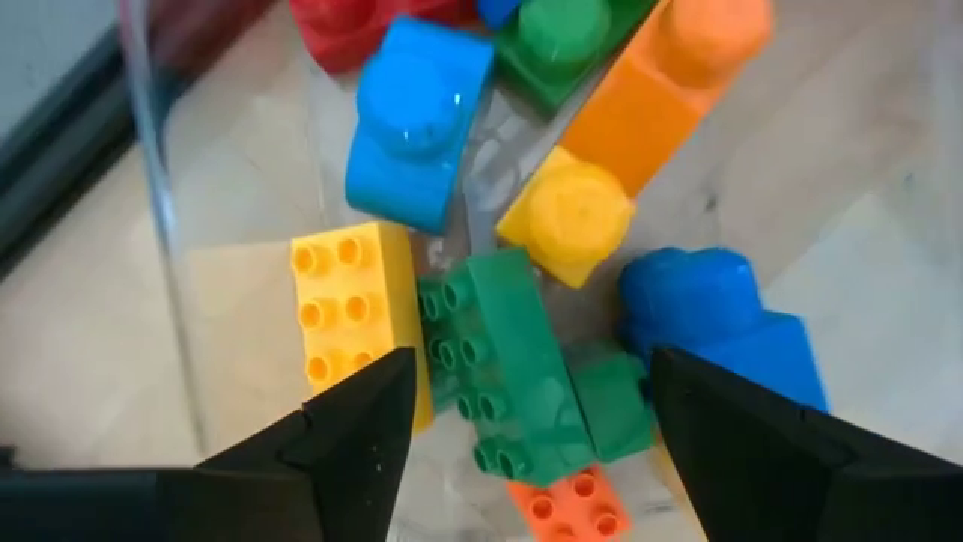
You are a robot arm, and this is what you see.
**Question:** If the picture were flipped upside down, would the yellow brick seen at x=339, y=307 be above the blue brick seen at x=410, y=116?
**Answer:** yes

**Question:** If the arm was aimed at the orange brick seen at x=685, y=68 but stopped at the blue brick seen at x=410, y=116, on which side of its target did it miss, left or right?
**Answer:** left

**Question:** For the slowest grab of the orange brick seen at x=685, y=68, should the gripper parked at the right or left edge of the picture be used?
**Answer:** left

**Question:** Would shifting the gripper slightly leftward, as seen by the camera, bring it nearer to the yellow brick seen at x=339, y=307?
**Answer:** yes

